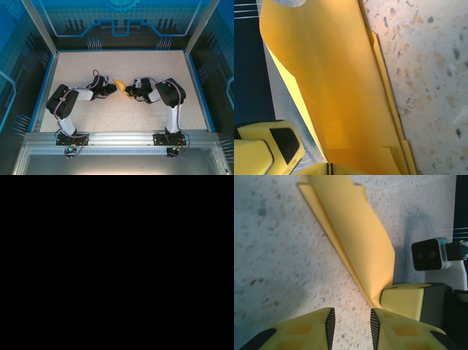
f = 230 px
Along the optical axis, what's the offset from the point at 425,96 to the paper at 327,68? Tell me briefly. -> It's 43 mm deeper.
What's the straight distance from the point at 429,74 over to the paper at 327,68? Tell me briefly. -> Roughly 56 mm.
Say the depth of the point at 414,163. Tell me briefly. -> Around 73 mm.
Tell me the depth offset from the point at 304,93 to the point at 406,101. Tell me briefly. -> My estimate is -43 mm.
